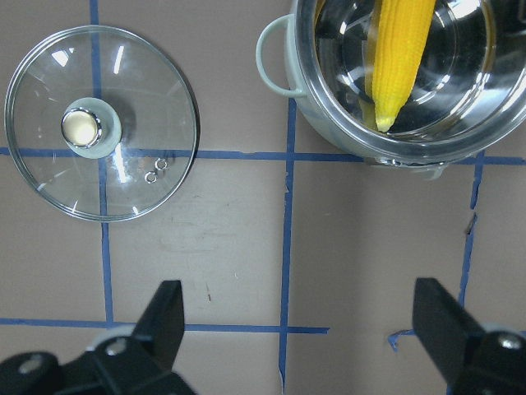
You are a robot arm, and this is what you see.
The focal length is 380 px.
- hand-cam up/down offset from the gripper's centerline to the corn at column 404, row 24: up: 15.5 cm
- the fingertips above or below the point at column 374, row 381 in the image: above
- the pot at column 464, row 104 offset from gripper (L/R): right: 19.2 cm
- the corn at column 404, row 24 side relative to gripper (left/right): right
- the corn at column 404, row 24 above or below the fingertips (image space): above
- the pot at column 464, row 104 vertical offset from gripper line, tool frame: up: 8.2 cm
